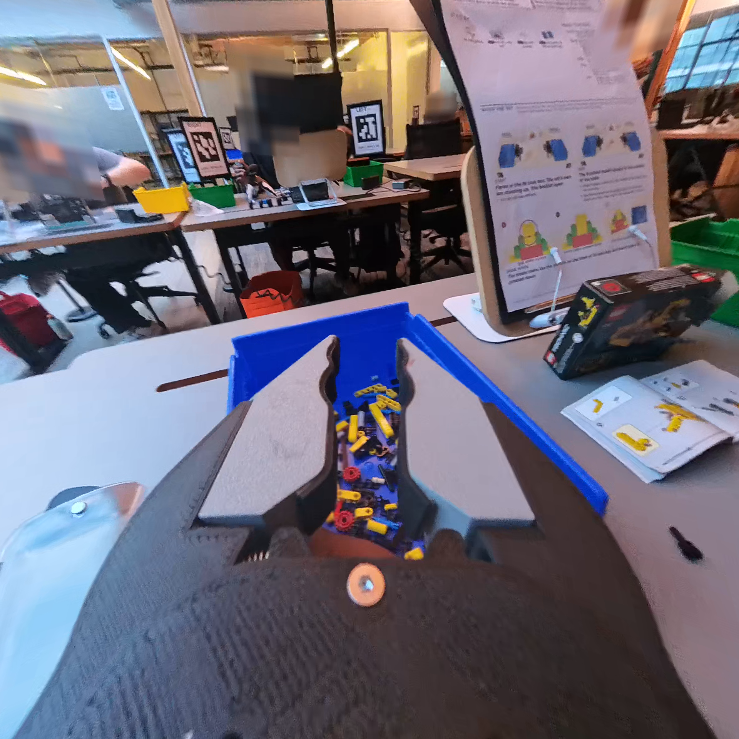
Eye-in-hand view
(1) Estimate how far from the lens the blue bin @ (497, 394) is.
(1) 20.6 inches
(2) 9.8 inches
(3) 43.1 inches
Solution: 2
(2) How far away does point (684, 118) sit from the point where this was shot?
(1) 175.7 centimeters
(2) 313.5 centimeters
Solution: 2
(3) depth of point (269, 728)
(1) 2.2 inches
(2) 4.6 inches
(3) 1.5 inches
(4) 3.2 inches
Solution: 3
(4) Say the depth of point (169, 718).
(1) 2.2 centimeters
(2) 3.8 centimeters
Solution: 2
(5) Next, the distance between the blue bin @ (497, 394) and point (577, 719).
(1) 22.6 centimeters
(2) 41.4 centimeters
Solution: 1
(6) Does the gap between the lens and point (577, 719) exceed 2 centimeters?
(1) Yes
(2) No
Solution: 1
